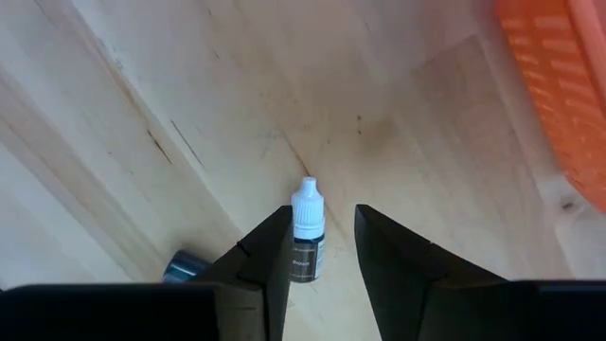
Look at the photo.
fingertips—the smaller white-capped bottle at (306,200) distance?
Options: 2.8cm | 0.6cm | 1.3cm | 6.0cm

2.8cm

